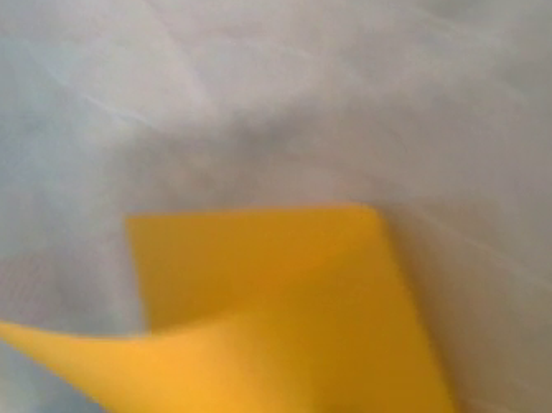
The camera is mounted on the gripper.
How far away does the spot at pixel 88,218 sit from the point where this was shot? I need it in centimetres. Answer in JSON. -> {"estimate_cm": 17.2}
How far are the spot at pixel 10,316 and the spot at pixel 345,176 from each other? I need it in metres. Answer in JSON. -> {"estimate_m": 0.166}
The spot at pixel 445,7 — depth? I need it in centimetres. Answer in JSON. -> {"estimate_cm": 8.6}
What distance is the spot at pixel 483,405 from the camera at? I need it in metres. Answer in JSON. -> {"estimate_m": 0.093}
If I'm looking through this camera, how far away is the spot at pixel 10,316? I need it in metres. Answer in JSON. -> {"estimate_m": 0.229}
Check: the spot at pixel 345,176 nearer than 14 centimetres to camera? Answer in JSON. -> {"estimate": true}
